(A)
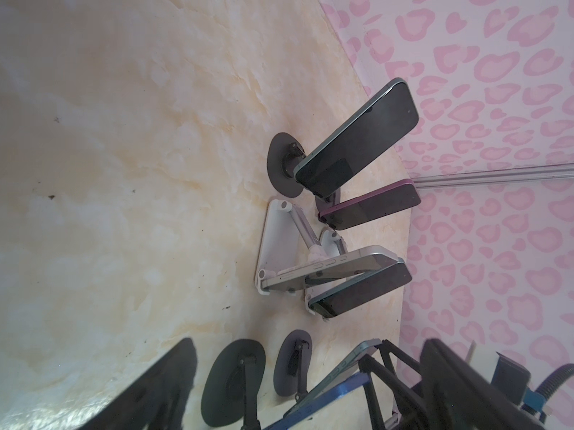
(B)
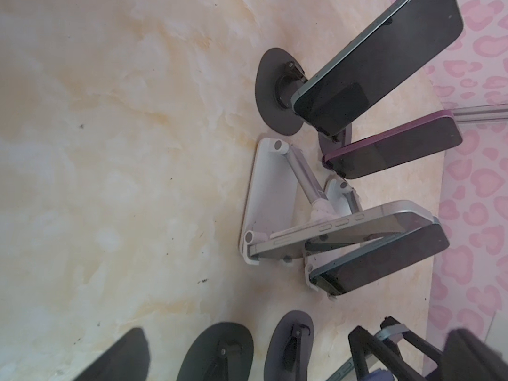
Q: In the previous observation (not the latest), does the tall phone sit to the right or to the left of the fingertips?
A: Right.
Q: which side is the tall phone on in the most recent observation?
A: Right.
